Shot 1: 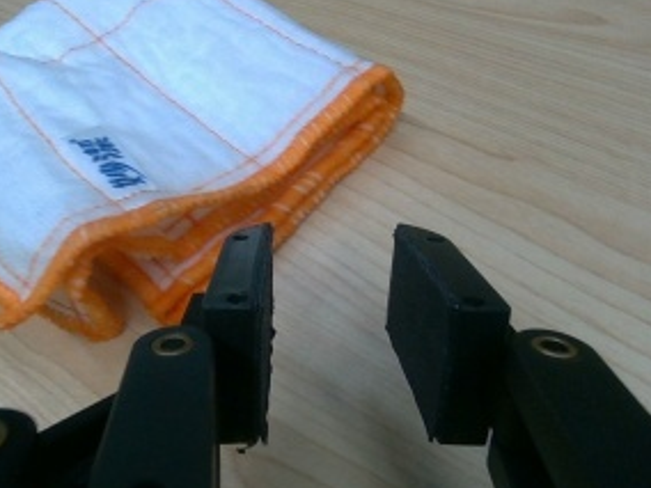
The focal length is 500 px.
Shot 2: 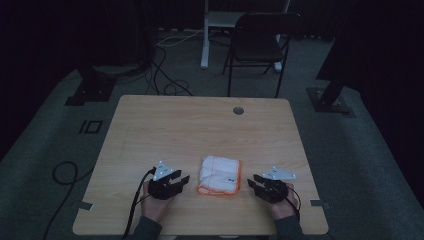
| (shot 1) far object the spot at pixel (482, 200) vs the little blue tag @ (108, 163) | the spot at pixel (482, 200) |
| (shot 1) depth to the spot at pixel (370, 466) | 12.1 cm |
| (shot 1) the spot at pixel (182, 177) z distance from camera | 13.7 cm |
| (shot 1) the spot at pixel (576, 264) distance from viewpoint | 15.3 cm |
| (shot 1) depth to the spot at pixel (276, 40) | 17.0 cm |
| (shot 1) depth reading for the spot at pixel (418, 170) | 17.4 cm |
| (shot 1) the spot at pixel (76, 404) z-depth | 12.8 cm |
